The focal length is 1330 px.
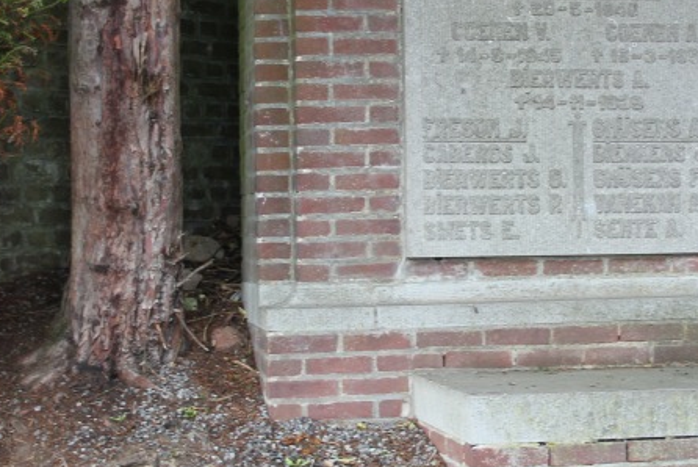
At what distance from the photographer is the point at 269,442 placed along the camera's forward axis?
5200 millimetres

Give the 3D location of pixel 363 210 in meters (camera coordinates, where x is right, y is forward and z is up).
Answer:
(0.06, 5.40, 0.09)

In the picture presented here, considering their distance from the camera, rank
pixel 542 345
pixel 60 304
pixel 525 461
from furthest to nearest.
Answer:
pixel 60 304
pixel 542 345
pixel 525 461

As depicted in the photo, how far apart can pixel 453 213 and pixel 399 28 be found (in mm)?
785

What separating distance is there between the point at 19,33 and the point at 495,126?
2025 millimetres

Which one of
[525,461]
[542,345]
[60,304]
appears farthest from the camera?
[60,304]

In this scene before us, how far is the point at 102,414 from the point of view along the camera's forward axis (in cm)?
544

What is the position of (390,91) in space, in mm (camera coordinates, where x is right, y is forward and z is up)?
(169, 5402, 577)

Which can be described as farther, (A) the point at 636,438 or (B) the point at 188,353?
(B) the point at 188,353

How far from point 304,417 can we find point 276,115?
1237 millimetres

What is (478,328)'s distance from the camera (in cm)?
537

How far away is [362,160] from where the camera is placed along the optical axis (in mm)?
5401

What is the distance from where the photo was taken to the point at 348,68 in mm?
5394

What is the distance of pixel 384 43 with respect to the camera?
5401 millimetres

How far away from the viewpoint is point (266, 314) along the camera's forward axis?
5346mm

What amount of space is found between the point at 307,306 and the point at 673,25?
1914 millimetres

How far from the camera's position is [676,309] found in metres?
5.43

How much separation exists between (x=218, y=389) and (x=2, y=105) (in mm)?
1443

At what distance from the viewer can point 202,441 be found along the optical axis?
205 inches

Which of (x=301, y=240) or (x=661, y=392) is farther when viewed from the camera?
(x=301, y=240)

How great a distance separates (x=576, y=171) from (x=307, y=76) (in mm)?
1170

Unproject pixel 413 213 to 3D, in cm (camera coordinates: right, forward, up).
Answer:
(26, 538, 8)

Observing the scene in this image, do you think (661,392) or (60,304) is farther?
(60,304)
